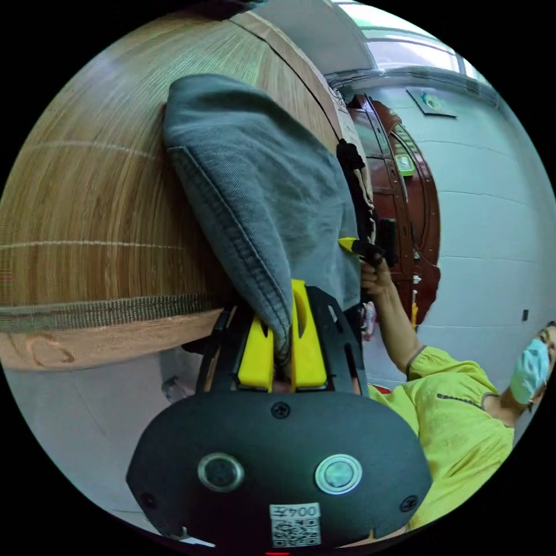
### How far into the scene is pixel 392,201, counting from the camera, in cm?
95.9

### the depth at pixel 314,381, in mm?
61

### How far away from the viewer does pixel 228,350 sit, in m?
0.071

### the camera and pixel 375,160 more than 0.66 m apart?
Yes.

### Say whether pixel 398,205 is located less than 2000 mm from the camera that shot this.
Yes.

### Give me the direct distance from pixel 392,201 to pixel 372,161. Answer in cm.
39.1

